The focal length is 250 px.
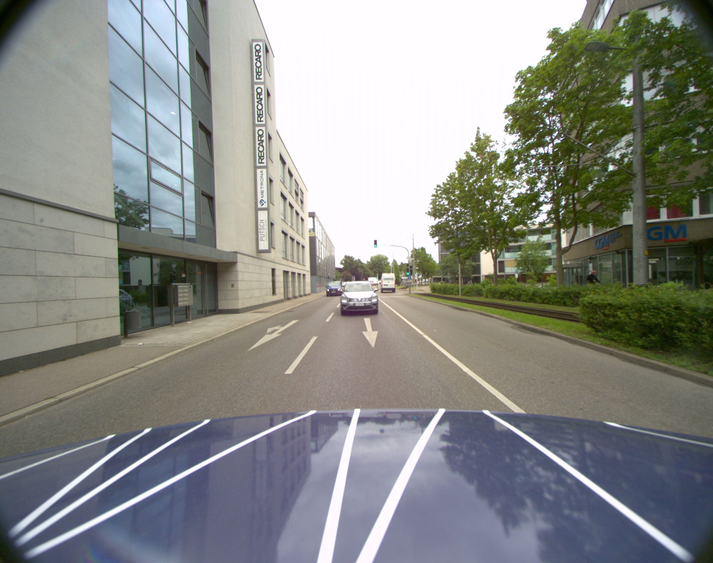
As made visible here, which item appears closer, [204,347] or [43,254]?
[43,254]

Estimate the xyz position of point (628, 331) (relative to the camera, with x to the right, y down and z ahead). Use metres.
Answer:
(5.55, 0.97, 5.15)

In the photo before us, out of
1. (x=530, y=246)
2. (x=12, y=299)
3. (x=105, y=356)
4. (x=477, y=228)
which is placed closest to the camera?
(x=12, y=299)

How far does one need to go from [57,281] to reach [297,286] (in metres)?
21.3

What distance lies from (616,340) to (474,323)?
4651 mm

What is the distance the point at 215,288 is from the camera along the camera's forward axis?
13804 millimetres

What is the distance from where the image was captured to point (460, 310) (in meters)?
13.8

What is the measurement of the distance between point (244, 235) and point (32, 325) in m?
10.1

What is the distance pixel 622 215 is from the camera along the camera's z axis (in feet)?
41.4

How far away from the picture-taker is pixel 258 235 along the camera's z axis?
52.1ft

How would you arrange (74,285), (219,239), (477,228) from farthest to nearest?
(477,228)
(219,239)
(74,285)

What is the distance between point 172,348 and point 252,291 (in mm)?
8506

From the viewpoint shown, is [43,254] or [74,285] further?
[74,285]

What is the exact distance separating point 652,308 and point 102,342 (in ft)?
39.7

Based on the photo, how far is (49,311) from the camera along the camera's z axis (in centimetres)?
512

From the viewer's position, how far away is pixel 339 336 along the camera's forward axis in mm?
7885

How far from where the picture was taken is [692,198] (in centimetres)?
807

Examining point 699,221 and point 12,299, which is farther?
point 699,221

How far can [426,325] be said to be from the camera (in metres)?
9.70

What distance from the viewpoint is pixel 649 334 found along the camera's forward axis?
483cm

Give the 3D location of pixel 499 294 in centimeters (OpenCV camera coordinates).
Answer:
(1006, 69, 1779)

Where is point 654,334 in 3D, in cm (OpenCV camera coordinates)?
(558, 95, 471)

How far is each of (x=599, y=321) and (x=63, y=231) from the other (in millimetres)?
12356
